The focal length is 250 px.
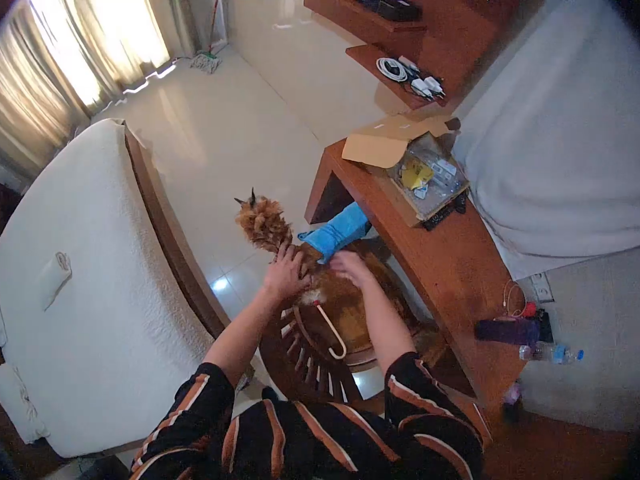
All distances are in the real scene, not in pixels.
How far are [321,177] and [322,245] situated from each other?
0.983 ft

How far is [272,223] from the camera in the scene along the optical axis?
59.2 centimetres

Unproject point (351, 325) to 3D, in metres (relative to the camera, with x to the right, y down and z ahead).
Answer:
(0.135, 0.370, 1.011)

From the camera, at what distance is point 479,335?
0.653 metres

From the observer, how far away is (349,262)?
1.993ft

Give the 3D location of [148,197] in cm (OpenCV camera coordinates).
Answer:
(-94.4, -23.6, 109.3)

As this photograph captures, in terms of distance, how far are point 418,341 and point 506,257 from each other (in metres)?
0.449

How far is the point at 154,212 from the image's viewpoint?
1062 mm

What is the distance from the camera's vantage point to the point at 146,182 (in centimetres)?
117.0

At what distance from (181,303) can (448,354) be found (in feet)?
3.358

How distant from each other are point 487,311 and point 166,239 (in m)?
1.406

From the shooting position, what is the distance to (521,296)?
0.699 meters

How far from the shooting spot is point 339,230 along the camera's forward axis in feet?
2.298

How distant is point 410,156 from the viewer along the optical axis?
712 mm

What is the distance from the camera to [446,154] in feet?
2.276

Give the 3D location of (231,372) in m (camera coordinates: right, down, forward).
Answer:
(-0.149, 0.224, 0.354)

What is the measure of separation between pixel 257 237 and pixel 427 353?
0.617 metres

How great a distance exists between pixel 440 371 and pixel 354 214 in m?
0.588
